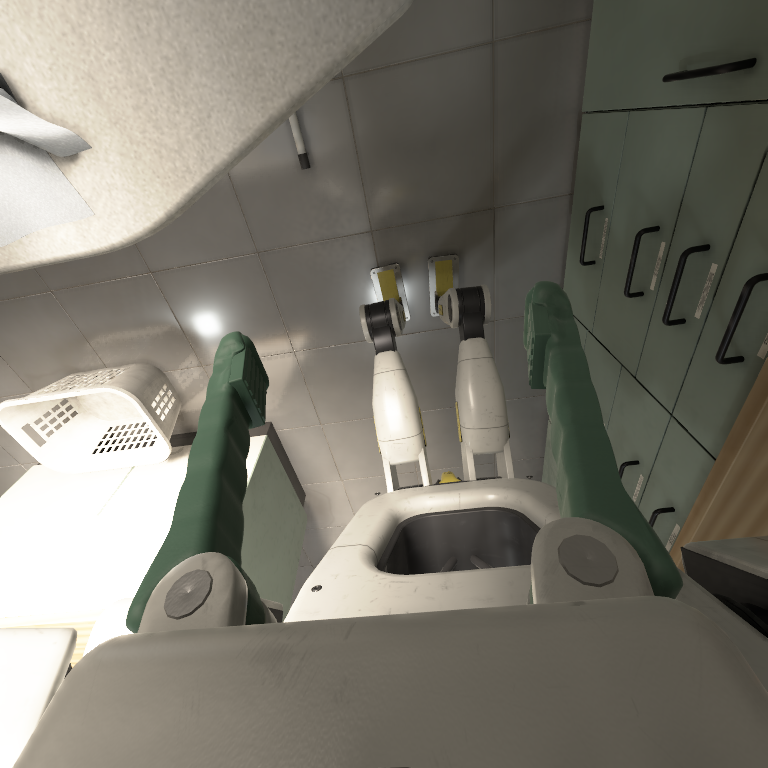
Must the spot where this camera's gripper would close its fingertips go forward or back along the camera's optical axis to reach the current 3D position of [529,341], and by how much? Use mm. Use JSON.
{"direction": "back", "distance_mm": 27}

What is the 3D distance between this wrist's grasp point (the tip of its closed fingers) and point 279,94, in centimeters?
31.0

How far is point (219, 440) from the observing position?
117 mm

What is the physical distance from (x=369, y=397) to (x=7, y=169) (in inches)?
52.93

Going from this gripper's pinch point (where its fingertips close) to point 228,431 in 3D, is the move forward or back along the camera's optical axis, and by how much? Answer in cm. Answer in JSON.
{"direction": "back", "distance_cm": 5.1}

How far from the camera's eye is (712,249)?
2.022 ft

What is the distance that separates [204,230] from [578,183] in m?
1.179

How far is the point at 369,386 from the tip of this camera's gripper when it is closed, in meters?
1.440

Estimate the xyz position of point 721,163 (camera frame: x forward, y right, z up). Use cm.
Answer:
(57.7, 53.3, 34.8)

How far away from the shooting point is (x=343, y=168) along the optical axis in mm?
1132

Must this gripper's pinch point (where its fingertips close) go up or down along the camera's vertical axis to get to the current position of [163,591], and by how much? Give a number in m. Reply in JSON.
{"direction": "down", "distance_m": 0.064}

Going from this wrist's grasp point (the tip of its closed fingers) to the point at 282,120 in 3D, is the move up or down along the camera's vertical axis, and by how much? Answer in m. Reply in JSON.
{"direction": "up", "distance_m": 0.235}

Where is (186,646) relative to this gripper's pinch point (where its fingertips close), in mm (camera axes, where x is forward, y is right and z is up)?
(-119, -32, -63)

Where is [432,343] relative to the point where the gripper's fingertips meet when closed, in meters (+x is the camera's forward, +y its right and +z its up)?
(1.312, 0.196, 0.142)

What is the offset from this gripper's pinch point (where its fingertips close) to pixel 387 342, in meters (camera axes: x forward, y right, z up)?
(0.672, 0.006, 0.074)

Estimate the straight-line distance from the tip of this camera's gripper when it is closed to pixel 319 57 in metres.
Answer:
0.310

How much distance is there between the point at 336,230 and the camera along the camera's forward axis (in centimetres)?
123.7

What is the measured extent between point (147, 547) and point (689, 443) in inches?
62.61

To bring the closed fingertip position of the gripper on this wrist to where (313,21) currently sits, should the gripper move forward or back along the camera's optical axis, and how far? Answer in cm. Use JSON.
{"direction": "forward", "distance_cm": 13.4}

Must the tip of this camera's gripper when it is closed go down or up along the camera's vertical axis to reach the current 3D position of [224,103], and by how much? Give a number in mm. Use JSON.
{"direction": "up", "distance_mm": 240}
